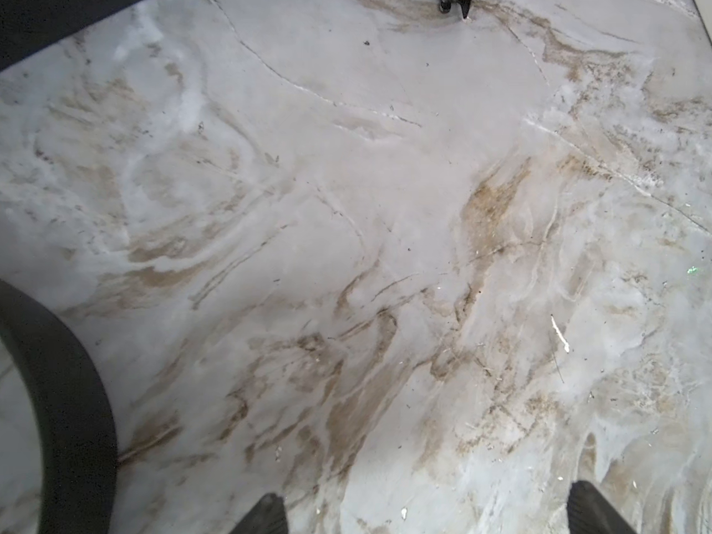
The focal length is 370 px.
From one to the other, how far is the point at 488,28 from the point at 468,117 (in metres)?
0.062

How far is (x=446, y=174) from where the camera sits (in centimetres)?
19.6

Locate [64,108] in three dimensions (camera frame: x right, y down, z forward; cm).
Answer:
(-12.8, -6.6, 19.8)

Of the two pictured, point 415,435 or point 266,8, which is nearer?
point 415,435

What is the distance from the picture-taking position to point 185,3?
0.707 feet

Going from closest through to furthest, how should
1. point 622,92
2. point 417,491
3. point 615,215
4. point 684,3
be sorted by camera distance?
point 417,491, point 615,215, point 622,92, point 684,3

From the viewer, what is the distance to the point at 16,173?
0.188 meters

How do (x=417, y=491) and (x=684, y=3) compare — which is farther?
(x=684, y=3)

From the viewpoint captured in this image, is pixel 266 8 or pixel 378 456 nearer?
pixel 378 456

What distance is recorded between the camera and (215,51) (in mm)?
209

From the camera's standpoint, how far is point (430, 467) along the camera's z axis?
0.512 ft

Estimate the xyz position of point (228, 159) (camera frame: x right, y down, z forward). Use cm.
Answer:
(-5.8, -4.7, 19.3)

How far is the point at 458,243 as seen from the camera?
18.5cm

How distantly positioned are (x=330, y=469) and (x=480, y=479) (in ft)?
0.219

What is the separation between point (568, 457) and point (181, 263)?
196mm

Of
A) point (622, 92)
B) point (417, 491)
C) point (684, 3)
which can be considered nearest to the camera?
point (417, 491)

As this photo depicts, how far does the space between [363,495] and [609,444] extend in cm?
12.0

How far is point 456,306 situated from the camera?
0.579ft

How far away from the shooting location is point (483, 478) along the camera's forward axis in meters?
0.155

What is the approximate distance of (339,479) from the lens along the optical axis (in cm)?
15.4

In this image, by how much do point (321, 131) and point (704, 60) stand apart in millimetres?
262

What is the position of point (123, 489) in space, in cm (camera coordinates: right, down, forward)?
(-8.8, 8.1, 15.4)

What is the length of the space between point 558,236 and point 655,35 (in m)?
0.163
